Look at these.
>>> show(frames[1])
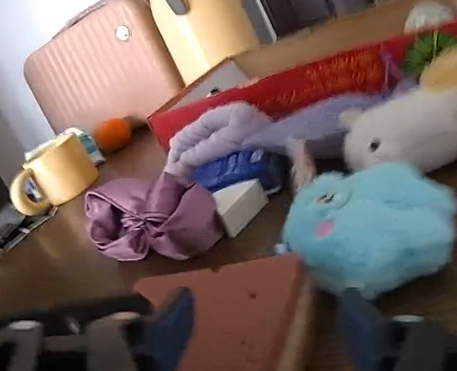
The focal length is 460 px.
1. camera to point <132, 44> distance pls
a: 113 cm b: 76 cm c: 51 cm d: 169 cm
b: 76 cm
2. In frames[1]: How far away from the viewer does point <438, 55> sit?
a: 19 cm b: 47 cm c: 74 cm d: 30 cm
d: 30 cm
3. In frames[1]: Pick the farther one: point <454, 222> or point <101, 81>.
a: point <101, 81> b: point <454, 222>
a: point <101, 81>
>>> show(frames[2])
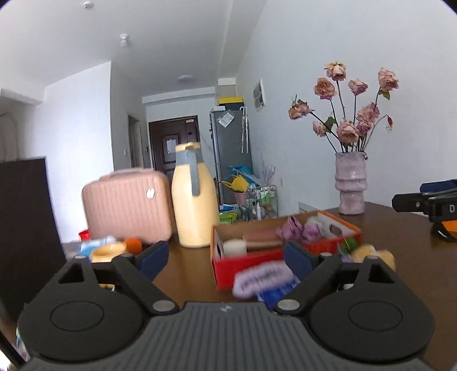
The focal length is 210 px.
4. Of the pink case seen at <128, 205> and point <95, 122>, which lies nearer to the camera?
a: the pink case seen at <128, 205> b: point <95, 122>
a: the pink case seen at <128, 205>
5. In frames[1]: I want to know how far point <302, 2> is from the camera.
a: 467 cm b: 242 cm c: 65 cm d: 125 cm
a: 467 cm
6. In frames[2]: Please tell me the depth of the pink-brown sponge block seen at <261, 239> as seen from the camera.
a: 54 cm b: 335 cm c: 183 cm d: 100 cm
a: 54 cm
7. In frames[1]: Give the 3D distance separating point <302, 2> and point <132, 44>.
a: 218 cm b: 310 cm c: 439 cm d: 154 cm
c: 439 cm
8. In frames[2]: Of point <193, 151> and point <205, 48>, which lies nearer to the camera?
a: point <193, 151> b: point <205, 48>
a: point <193, 151>
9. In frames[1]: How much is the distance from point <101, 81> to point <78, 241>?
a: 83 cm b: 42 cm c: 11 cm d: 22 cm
b: 42 cm
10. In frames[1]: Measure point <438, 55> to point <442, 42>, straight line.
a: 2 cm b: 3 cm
b: 3 cm
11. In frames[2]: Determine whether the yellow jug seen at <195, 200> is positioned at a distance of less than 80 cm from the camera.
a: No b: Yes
b: Yes
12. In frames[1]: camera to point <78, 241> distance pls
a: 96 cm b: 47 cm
b: 47 cm
